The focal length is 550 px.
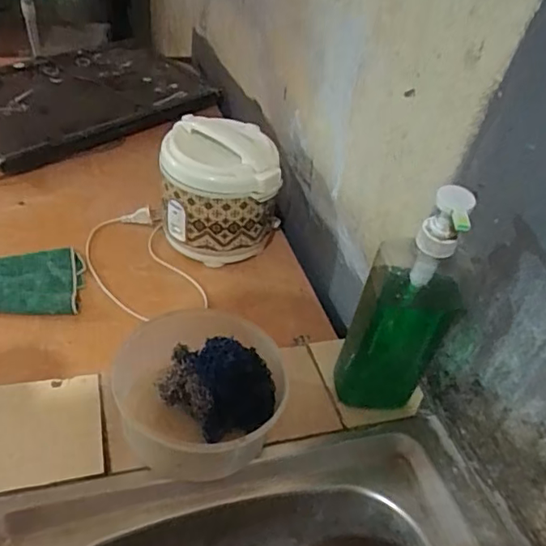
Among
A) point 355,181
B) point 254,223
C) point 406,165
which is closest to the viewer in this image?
point 406,165

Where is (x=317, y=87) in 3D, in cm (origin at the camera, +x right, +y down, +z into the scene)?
(7.0, -29.2, 86.3)

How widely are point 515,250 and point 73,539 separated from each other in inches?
18.73

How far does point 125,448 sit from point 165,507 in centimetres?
7.0

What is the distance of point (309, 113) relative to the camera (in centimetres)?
93.1

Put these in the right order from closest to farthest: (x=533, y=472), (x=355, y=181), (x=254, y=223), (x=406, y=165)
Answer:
(x=533, y=472)
(x=406, y=165)
(x=355, y=181)
(x=254, y=223)

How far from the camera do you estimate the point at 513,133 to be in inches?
18.84

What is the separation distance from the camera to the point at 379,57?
0.652 meters

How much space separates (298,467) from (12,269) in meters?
0.544

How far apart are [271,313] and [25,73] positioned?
3.006ft

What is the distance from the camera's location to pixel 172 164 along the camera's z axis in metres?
0.819

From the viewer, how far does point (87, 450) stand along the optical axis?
53.8cm

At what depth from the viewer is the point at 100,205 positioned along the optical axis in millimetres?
1015

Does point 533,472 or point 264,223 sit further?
point 264,223

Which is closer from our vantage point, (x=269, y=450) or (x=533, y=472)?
(x=533, y=472)

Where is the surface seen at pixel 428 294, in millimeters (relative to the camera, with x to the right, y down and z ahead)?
(153, 21, 536)

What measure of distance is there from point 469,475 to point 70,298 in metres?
0.580

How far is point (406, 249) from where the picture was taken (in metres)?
0.528

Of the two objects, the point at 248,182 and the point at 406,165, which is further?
the point at 248,182

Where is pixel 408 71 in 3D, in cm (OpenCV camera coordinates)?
(14.8, -22.0, 59.7)

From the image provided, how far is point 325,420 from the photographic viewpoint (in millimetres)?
616

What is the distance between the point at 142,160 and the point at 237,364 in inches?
30.52

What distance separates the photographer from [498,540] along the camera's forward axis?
0.538m
